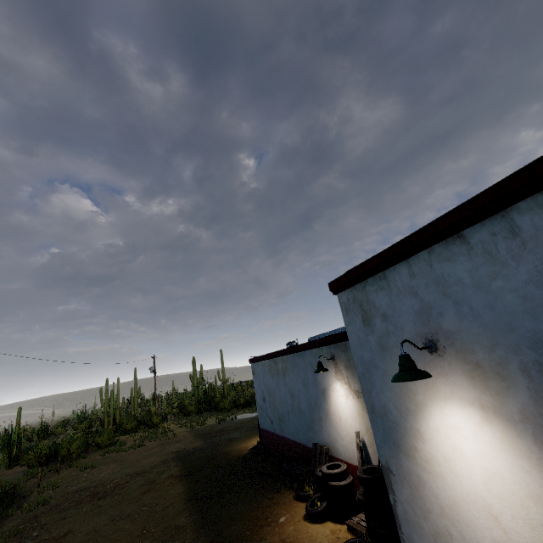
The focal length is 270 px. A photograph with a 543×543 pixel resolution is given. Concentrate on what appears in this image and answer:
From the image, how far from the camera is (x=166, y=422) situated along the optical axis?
109 ft

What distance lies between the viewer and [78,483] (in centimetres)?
1462

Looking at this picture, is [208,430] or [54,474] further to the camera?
[208,430]

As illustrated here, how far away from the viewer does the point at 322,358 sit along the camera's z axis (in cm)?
862

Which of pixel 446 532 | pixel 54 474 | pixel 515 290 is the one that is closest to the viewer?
pixel 515 290

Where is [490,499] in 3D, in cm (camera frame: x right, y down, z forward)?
(237, 247, 294)

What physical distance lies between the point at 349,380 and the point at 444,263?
5.15 m

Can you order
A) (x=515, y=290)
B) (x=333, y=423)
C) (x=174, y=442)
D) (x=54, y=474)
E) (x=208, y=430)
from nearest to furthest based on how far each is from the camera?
1. (x=515, y=290)
2. (x=333, y=423)
3. (x=54, y=474)
4. (x=174, y=442)
5. (x=208, y=430)

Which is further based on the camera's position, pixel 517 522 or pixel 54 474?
pixel 54 474

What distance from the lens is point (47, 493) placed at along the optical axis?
12734mm

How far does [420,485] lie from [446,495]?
39 centimetres

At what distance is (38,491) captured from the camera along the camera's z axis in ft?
46.6

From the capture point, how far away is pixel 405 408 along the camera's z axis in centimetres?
392

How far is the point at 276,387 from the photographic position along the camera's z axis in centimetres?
1202

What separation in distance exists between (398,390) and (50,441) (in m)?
59.1

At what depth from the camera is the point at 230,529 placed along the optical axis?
22.7ft

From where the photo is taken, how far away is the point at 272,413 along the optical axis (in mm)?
12461

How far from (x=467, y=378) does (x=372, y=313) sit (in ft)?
5.13

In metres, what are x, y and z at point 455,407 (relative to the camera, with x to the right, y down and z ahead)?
(2.21, 1.63, 3.26)

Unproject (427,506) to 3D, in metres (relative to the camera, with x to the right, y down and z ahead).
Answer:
(2.09, 3.14, 3.64)

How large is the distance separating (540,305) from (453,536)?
10.0 ft

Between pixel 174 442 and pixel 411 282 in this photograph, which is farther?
pixel 174 442

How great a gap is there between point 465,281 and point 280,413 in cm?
1064
